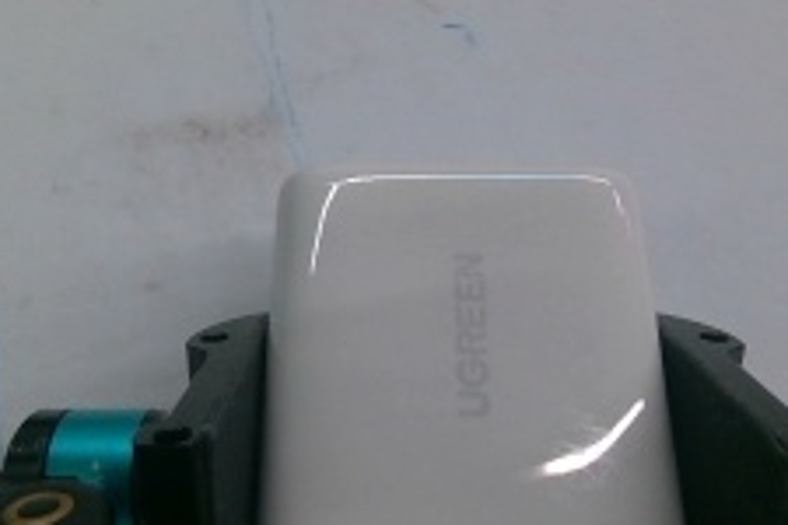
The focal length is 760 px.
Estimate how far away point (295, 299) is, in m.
0.082
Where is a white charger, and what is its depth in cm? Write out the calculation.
Position in the image: (467, 435)
Opposite edges: (267, 376), (660, 376)
Size in pixels = 660 - 267 = 393 px
Actual size: about 4.1 cm
Distance = focal length * actual size / size in pixels = 760 * 4.1 / 393 = 7.9 cm
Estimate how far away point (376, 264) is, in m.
0.084
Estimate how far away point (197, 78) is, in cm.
13.7
